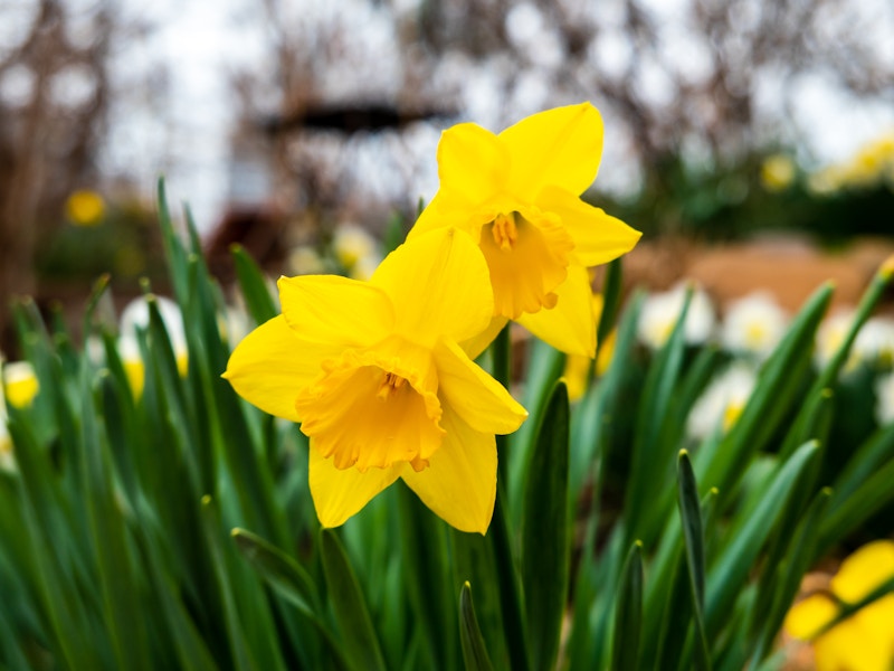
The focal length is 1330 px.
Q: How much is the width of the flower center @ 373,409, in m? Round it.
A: 0.04m
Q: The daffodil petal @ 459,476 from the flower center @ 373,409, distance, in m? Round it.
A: 0.03m
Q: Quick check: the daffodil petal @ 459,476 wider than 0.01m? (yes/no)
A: yes
